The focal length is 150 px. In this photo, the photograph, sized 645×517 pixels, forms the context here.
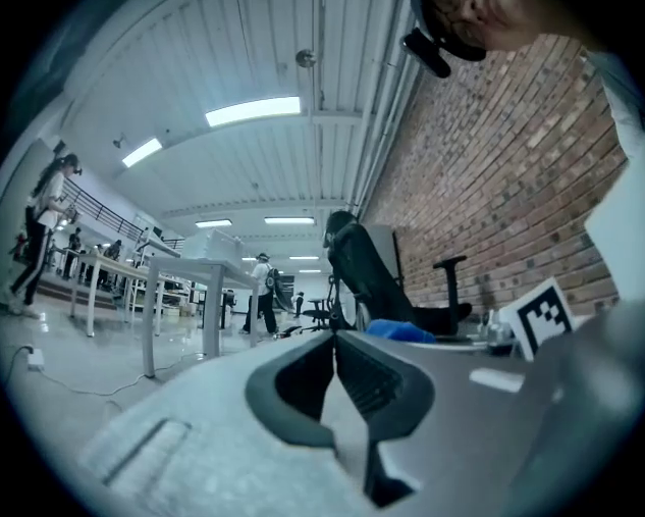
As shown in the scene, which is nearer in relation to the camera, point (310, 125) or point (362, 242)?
point (362, 242)

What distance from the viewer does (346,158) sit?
2447mm

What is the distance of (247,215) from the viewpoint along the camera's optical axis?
399.5 centimetres

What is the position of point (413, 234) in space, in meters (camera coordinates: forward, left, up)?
(1.416, -0.930, 0.248)

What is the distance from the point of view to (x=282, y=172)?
279.8 centimetres

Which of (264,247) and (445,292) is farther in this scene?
(264,247)

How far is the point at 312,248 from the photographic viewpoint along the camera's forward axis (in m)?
5.177

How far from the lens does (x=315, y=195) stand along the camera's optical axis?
11.148 ft

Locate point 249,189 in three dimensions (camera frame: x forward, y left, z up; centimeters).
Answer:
(319.9, 172.2, 160.3)

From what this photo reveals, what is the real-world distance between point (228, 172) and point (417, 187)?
3390 mm

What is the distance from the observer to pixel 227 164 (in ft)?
8.053

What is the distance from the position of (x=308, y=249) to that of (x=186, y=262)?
448.1cm

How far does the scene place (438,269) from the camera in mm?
1036

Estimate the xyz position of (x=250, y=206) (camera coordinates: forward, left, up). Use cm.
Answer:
(361.8, 186.5, 132.3)

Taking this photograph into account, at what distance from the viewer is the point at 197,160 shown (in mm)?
2205

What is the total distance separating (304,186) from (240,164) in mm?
1391

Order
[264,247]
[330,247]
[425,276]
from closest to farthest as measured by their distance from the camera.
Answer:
[330,247]
[425,276]
[264,247]

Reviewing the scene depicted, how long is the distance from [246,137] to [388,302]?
297.7cm

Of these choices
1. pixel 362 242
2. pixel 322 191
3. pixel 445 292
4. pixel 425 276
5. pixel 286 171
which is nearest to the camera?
pixel 362 242

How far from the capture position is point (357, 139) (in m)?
2.046

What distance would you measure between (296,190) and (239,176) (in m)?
1.268

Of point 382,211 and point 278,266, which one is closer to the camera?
point 382,211

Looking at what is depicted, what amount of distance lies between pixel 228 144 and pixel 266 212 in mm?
2010
